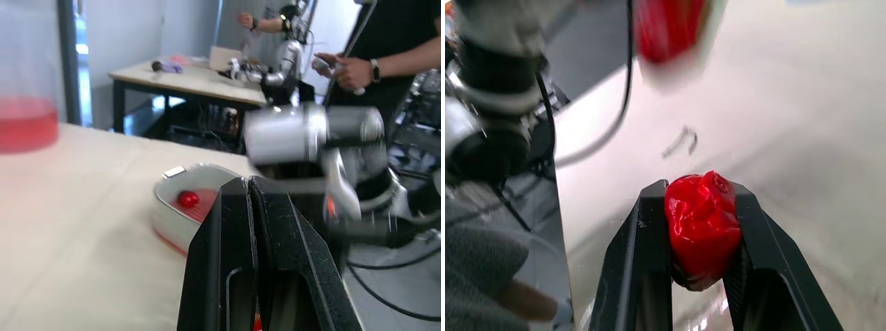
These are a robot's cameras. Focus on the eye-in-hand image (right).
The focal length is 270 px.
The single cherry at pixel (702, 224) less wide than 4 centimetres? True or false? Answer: True.
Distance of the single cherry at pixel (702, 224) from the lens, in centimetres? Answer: 6.3 centimetres.
